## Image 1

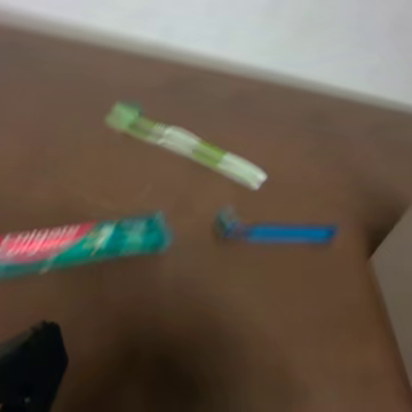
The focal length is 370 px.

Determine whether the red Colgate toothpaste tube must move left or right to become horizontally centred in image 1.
Right
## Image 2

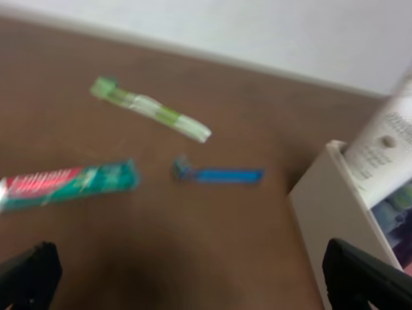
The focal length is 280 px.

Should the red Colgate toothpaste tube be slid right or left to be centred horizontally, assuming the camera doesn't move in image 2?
Right
